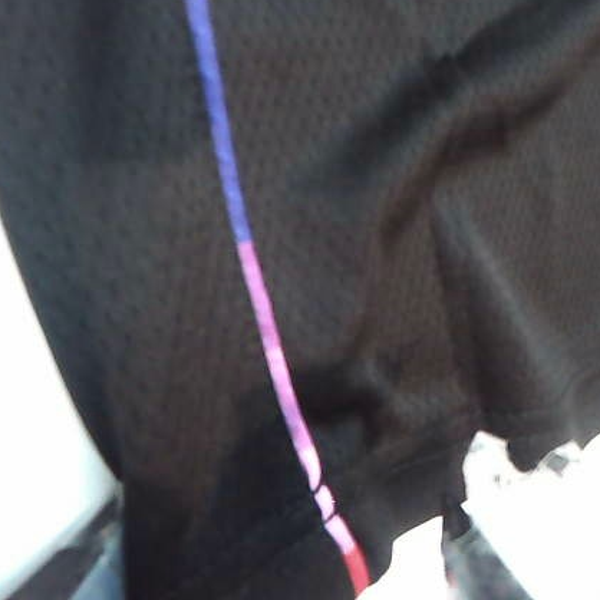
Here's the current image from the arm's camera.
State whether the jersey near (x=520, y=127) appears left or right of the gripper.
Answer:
The answer is right.
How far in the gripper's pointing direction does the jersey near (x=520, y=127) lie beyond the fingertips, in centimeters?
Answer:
Close to 8.8 cm.
